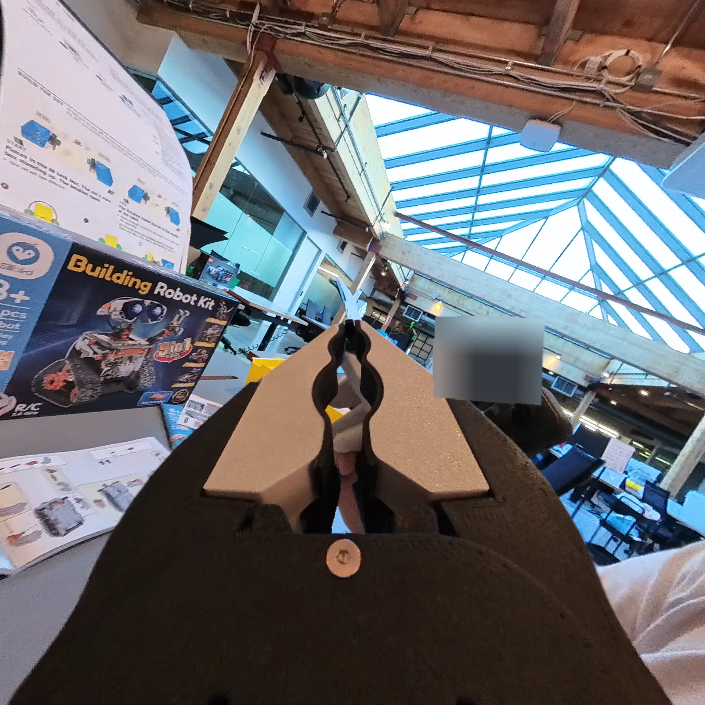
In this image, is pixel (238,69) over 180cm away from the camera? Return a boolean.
true
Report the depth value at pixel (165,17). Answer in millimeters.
3196mm
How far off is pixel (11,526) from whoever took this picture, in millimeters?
243mm
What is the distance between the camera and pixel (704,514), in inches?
154.0in
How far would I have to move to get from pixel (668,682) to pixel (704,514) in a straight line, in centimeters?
607.2cm
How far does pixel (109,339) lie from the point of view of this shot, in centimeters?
38.8cm
